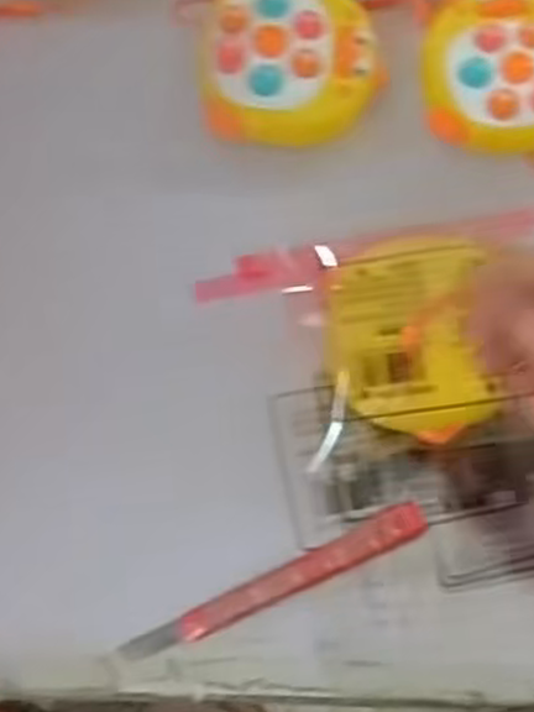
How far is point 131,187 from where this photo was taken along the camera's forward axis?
0.571 metres

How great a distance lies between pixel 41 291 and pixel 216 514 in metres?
0.173

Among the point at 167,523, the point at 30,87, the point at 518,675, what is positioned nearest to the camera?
the point at 518,675

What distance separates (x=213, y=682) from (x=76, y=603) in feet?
0.649

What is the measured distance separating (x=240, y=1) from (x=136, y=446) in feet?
0.885

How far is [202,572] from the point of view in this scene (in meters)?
0.593

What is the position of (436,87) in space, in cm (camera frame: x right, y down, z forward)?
(8.2, -13.0, 46.1)

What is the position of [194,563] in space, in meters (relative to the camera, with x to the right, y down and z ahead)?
(-0.045, 0.128, 0.594)

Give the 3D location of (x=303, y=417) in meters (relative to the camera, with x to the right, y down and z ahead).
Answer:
(0.017, 0.028, 0.434)

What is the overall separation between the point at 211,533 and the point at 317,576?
20.2 cm

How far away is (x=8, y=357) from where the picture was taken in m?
0.568

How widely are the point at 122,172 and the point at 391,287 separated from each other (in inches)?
8.78

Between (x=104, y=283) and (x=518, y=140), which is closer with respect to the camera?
(x=518, y=140)

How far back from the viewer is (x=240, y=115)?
46.1 cm

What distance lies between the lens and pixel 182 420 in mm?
599

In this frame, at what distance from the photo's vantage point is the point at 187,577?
23.30 inches

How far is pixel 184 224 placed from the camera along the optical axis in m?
0.583

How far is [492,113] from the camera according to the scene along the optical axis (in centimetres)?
44.8

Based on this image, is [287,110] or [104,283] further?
[104,283]

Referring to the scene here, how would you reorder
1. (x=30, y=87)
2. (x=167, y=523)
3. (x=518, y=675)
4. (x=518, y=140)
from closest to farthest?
(x=518, y=675), (x=518, y=140), (x=30, y=87), (x=167, y=523)

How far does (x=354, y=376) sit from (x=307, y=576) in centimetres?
8.7

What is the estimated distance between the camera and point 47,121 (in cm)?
54.6

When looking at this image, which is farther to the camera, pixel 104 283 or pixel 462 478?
pixel 104 283
